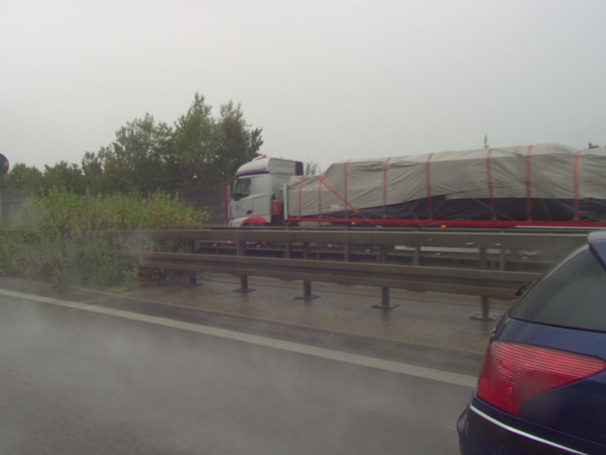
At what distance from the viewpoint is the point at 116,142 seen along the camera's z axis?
50309 millimetres

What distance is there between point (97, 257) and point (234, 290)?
121 inches

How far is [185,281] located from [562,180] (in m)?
9.67

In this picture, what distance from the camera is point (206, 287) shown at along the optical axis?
388 inches

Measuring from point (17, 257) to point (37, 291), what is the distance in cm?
133

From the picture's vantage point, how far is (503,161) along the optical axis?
574 inches

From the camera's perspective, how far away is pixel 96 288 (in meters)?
10.3

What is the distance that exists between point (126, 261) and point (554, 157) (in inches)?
427

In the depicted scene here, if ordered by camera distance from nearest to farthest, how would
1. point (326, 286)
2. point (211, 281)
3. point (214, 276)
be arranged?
point (326, 286), point (214, 276), point (211, 281)

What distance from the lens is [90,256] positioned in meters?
10.5

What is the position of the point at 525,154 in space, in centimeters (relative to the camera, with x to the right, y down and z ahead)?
(577, -189, 1443)

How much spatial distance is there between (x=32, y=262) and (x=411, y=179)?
36.1 ft

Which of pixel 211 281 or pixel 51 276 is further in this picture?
pixel 51 276

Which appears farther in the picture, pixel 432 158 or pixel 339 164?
pixel 339 164

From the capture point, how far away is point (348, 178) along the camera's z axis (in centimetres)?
1769

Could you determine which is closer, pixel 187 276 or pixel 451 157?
pixel 187 276

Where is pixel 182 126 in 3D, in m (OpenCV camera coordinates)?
(-11.29, -9.20, 47.00)

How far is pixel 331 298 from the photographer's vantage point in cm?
887

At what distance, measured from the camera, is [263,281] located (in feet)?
27.3

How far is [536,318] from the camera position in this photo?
1.99m

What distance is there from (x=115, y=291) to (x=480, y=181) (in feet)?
33.6

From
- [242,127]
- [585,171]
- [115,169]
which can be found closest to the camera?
[585,171]

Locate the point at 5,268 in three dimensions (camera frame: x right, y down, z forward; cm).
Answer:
(-750, 102, 1220)
